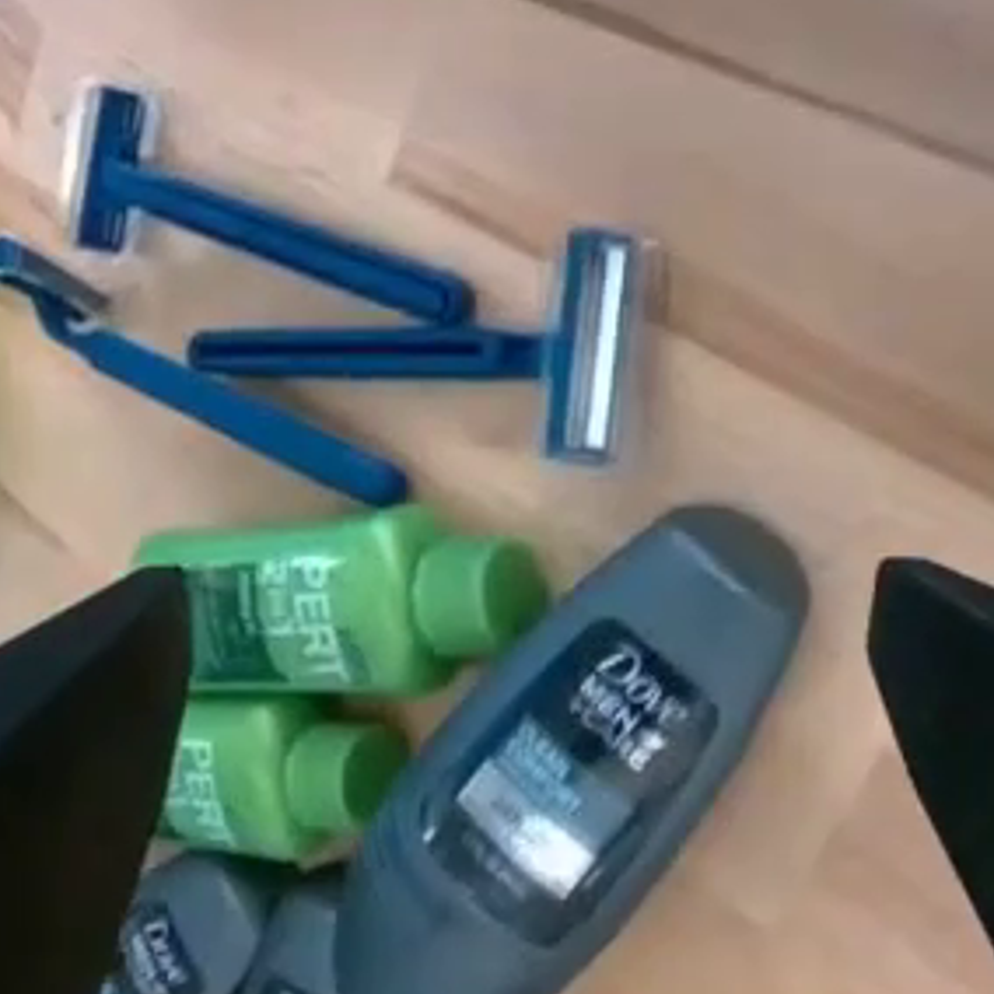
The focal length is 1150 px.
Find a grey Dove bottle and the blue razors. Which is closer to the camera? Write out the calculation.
Grey Dove bottle: at (582, 736), depth ≈ 18.5 cm
Blue razors: at (362, 274), depth ≈ 23.1 cm
Comparison: 18.5 < 23.1
Closer to the camera: grey Dove bottle
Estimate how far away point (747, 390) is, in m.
0.19
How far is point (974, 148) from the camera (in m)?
0.17
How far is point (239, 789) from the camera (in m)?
0.24
